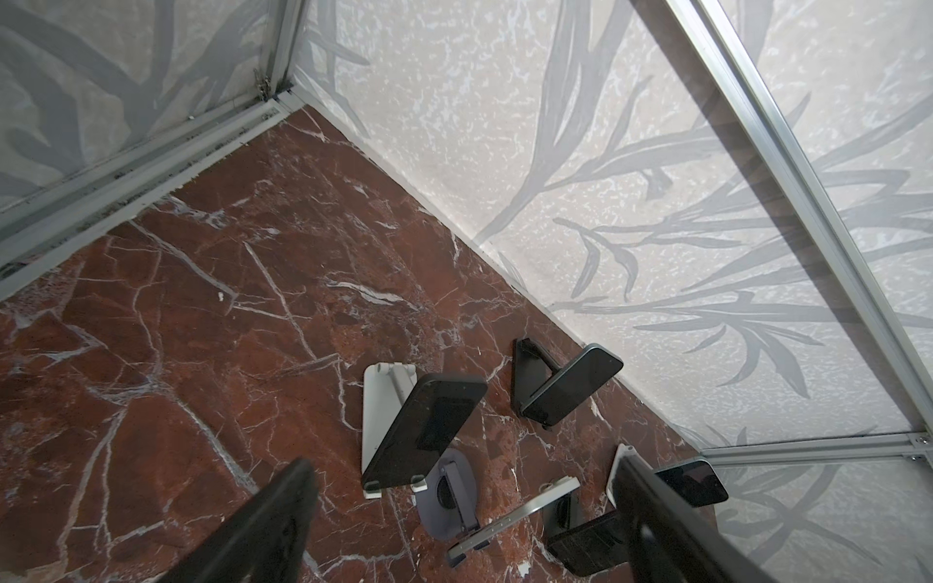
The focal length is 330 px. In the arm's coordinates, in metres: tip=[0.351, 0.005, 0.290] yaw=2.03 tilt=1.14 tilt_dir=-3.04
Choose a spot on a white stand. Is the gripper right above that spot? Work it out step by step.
White stand: at (390, 379)
Spot straight below the gripper: (265, 499)
Error right in the image ≈ 0.094 m
Error up in the image ≈ 0.112 m
Image right, in the arm's axes = (cos(yaw), sin(yaw)) = (cos(2.03), sin(2.03)) = (-0.443, 0.896)
Image up, in the arm's axes = (-sin(yaw), cos(yaw)) = (-0.896, -0.443)
Move = error right × image right + error up × image up = 0.094 × (-0.443, 0.896) + 0.112 × (-0.896, -0.443) = (-0.142, 0.035) m
Target = tip + move = (0.351, 0.005) + (-0.142, 0.035) = (0.209, 0.040) m
Distance to move = √((-0.142)² + 0.035²) = 0.146 m
Lined up (within 0.02 m)? 0.146 ≥ 0.02, so no
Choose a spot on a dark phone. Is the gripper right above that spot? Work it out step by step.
Dark phone: at (594, 367)
Spot straight below the gripper: (265, 499)
Error right in the image ≈ 0.329 m
Error up in the image ≈ 0.141 m
Image right, in the arm's axes = (cos(yaw), sin(yaw)) = (cos(2.03), sin(2.03)) = (-0.443, 0.896)
Image up, in the arm's axes = (-sin(yaw), cos(yaw)) = (-0.896, -0.443)
Move = error right × image right + error up × image up = 0.329 × (-0.443, 0.896) + 0.141 × (-0.896, -0.443) = (-0.272, 0.232) m
Target = tip + move = (0.351, 0.005) + (-0.272, 0.232) = (0.079, 0.237) m
Distance to move = √((-0.272)² + 0.232²) = 0.358 m
Lined up (within 0.02 m)? 0.358 ≥ 0.02, so no
